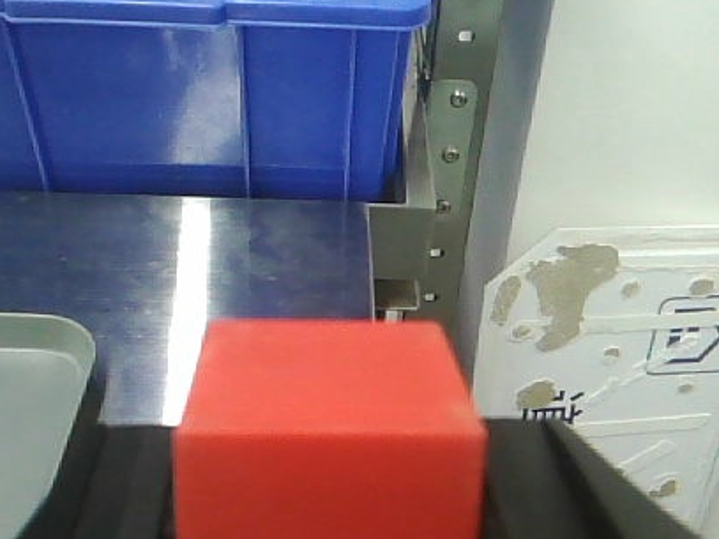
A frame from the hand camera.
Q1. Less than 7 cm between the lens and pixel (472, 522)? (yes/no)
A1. No

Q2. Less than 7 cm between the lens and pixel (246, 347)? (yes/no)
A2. No

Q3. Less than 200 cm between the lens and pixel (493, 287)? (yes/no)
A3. Yes

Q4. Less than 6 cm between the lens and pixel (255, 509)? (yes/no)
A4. No

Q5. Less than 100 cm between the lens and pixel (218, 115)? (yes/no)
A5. Yes

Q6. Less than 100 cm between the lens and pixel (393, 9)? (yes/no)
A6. Yes

